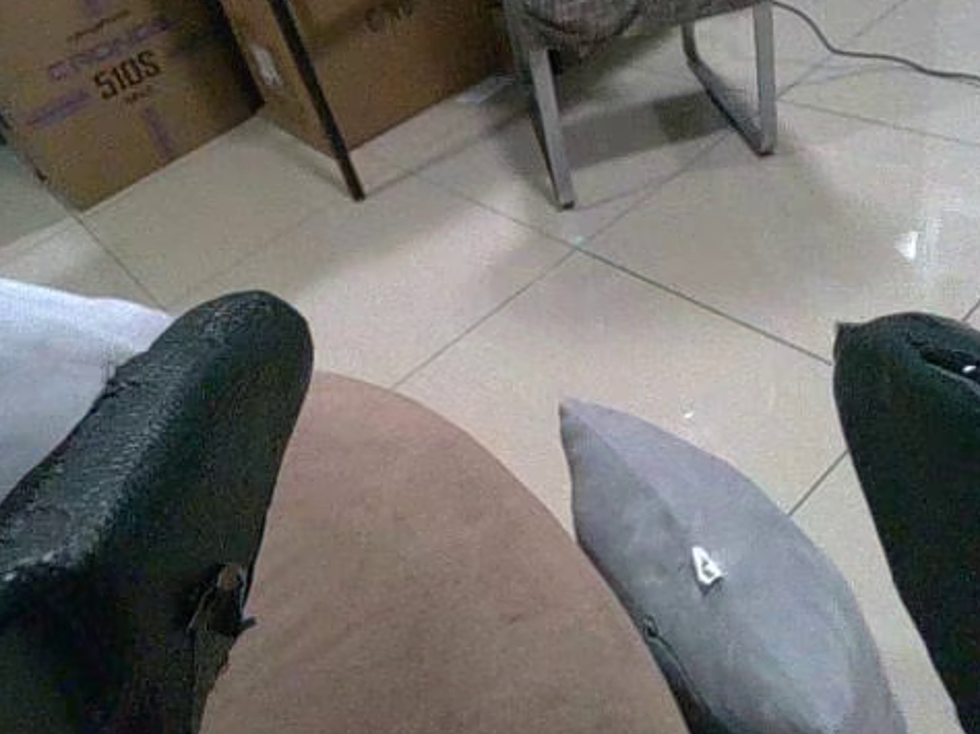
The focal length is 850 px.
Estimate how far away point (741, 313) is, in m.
1.16
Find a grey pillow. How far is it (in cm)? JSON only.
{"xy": [745, 617], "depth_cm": 46.8}
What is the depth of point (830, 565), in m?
0.56
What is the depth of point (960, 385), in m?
0.08
